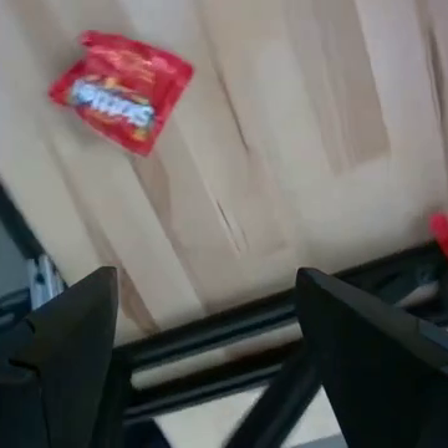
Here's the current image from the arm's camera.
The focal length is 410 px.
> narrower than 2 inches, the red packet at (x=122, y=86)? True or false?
false
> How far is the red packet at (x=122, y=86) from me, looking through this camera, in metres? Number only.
0.267
